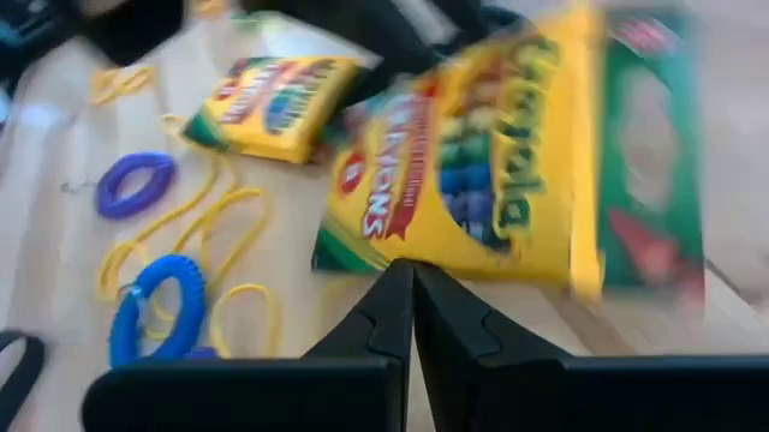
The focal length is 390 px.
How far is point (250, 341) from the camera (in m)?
0.17
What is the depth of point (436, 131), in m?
0.11
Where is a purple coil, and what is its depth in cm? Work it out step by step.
Location: (113, 208)
Opposite edges: (102, 215), (164, 154)
Size in the image = √((164 - 102)² + (215 - 154)²) = 87 px
True size ≈ 5.4 cm
Distance from the camera = focal length × true size / size in the image = 390 × 5.4 / 87 = 24.2 cm
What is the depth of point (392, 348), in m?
0.06
